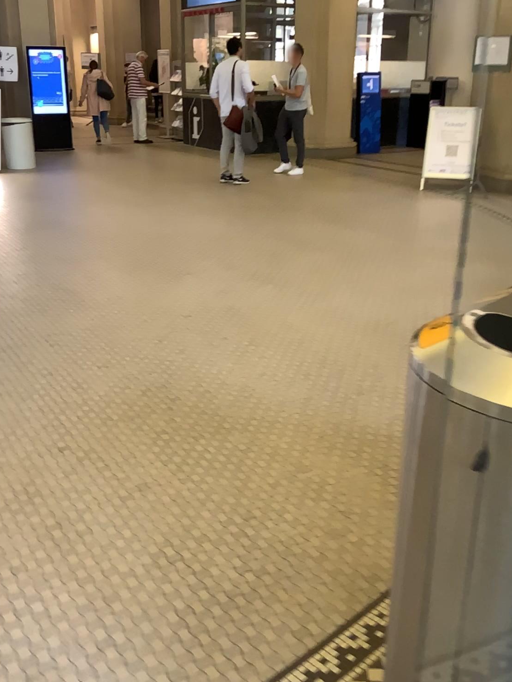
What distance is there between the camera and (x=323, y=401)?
3.40m

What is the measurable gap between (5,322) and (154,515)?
230 cm

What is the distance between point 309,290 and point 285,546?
9.19ft

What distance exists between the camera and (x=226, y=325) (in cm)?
438

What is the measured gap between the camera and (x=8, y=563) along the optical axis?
7.49ft

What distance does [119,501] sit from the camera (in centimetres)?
261

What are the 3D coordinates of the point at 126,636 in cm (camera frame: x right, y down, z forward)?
(-35, 80, 200)

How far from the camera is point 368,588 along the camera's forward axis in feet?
7.24

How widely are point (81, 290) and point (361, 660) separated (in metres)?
3.56

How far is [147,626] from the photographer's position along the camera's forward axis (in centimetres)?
204

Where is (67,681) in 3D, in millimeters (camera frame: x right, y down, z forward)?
(-474, 857, 1850)

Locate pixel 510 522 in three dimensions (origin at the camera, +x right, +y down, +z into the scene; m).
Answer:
(0.40, 0.29, 1.17)

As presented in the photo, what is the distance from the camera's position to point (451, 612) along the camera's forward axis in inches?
50.9

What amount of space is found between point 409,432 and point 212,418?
6.53 feet

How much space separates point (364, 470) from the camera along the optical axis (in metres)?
2.84

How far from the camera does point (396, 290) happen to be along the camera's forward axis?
4.99 m

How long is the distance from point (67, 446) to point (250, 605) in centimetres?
119
